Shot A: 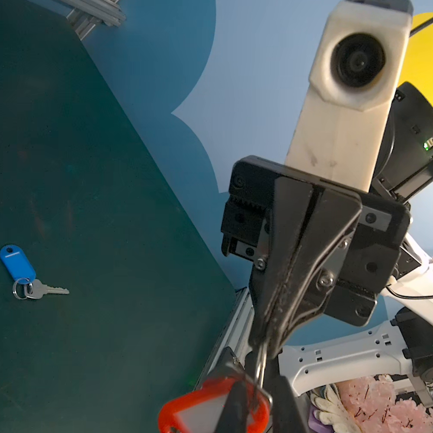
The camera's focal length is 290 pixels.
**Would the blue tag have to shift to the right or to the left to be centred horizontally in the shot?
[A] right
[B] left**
A

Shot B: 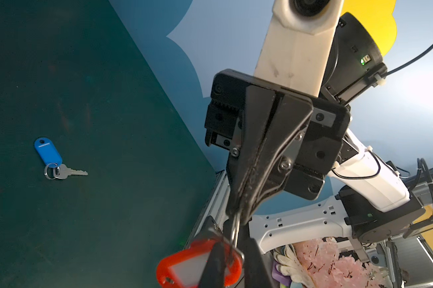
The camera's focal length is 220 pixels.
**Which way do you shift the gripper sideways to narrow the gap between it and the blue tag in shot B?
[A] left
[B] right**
A

